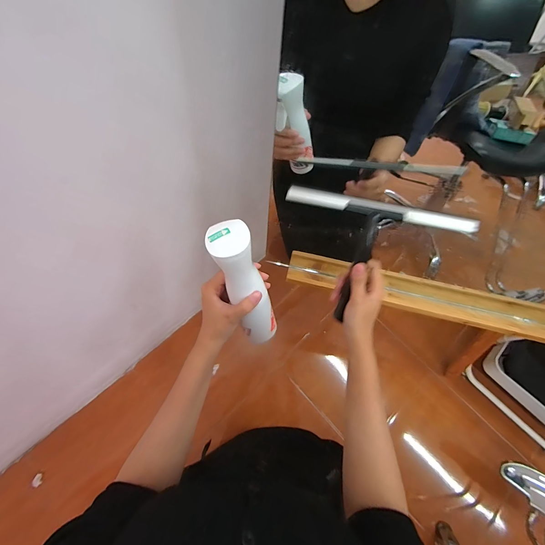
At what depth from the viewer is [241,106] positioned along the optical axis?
1.818 feet

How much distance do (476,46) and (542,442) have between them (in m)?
1.28

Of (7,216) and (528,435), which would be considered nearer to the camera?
(7,216)

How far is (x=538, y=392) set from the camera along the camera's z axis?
908 millimetres

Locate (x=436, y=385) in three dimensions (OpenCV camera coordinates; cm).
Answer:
(63.3, 43.7, 110.9)

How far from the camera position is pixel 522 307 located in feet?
2.10

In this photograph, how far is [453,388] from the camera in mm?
1068

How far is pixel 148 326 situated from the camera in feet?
3.09

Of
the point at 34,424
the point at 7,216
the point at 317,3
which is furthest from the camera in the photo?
the point at 34,424

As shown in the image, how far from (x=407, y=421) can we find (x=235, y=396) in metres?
0.71

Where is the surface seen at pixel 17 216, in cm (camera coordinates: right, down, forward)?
(-30.5, -6.7, 34.3)

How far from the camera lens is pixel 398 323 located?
1203mm

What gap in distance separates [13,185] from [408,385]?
1.34m

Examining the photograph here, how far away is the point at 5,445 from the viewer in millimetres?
816

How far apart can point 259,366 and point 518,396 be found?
0.91m

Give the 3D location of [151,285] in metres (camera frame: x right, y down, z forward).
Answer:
(-0.321, 0.036, 0.761)

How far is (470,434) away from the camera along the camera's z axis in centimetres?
106.2

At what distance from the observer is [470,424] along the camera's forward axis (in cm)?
105.5

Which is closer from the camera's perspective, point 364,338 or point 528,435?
point 364,338

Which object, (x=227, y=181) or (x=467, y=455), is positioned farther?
(x=467, y=455)

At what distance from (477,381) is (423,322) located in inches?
10.06

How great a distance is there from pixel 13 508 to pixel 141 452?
0.94 metres

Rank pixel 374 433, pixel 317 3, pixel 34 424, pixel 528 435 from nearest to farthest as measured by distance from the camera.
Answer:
pixel 374 433
pixel 317 3
pixel 34 424
pixel 528 435
